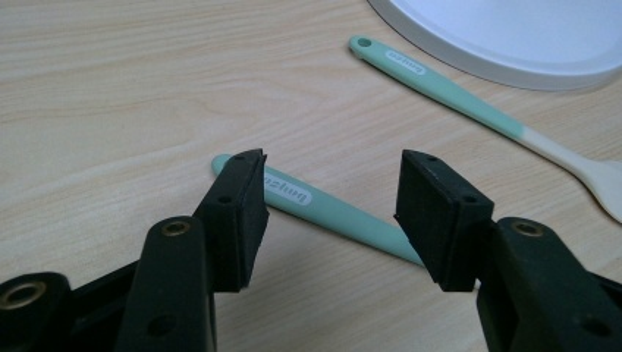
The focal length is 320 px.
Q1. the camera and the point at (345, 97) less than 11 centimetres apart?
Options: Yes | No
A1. No

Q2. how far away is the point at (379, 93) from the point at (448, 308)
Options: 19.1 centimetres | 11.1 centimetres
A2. 11.1 centimetres

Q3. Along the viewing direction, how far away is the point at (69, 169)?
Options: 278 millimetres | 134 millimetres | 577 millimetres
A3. 134 millimetres

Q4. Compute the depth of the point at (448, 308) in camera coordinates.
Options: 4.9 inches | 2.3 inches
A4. 4.9 inches

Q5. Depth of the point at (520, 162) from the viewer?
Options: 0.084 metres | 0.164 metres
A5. 0.164 metres

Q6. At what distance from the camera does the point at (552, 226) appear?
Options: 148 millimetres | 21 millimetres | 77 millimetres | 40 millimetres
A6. 148 millimetres

